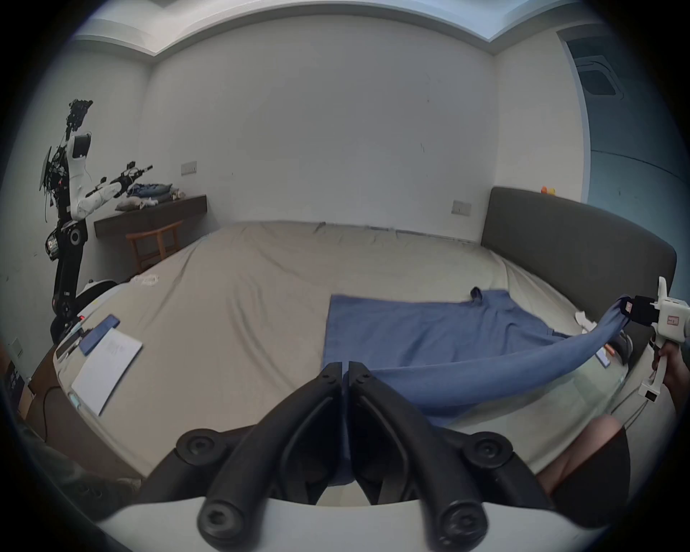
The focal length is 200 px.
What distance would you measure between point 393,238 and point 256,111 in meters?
1.33

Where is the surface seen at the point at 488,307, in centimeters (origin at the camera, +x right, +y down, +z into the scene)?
(46.8, 9.9, 55.6)

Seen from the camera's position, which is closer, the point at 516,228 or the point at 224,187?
the point at 516,228

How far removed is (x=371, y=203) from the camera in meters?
1.38

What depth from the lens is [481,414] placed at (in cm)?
23.7

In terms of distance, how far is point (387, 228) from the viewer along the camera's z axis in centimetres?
145.1

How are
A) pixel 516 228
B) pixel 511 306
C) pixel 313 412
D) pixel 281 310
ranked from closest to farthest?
1. pixel 313 412
2. pixel 281 310
3. pixel 511 306
4. pixel 516 228

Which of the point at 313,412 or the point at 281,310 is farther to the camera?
the point at 281,310

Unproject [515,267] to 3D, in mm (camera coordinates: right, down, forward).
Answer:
(1035, -57, 966)

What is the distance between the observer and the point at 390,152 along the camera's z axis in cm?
121.8

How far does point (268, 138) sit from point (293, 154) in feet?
0.72

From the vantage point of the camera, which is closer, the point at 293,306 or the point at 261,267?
the point at 293,306

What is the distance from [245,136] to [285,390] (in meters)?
1.58

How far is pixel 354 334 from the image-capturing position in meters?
0.43

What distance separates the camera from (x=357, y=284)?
636 millimetres

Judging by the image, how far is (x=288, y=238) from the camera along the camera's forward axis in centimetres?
103.9

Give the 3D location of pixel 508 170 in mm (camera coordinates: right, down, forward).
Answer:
(1234, -807, 1076)

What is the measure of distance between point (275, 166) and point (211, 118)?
734 mm

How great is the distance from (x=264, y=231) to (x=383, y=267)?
30.07 inches

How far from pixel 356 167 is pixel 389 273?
90.8 centimetres

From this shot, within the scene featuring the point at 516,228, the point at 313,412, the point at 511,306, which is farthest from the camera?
the point at 516,228

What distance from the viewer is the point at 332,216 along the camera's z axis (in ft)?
4.63

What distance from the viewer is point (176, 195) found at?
112.3 centimetres
